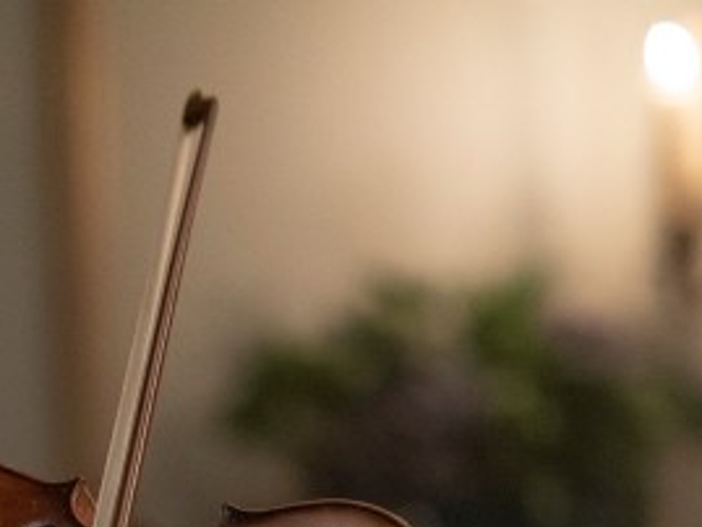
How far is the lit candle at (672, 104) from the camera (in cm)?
582.4
